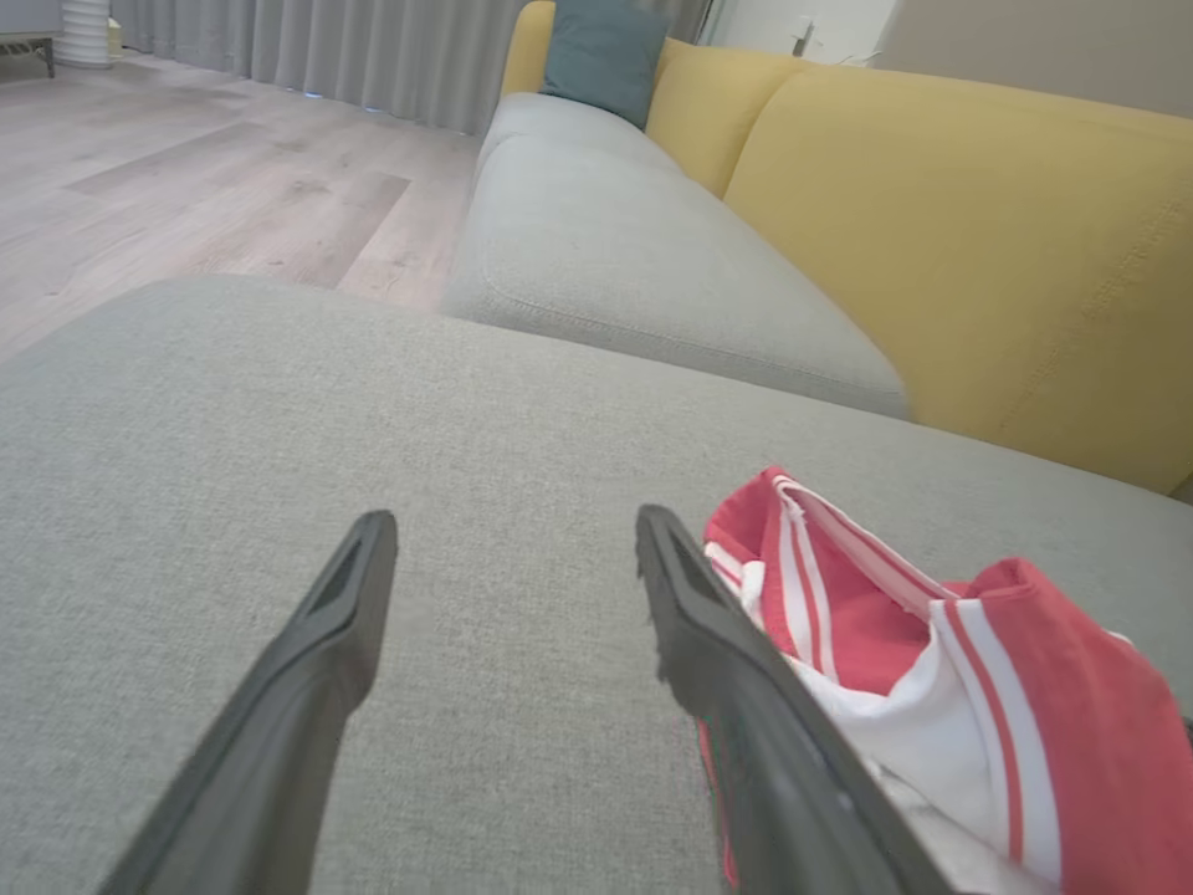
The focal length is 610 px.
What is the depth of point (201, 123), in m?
2.251
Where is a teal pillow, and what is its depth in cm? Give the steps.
Pixel: (609, 35)
Edge pixels: (550, 44), (655, 69)
Size in pixels = √((655 - 550)² + (69 - 44)²) = 108 px
Physical size ≈ 43.9 cm
Depth = focal length · physical size / size in pixels = 610 · 43.9 / 108 = 248.0 cm
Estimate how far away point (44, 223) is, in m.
1.288
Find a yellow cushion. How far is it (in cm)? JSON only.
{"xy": [1051, 240], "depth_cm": 62.2}
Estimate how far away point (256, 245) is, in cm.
145.1
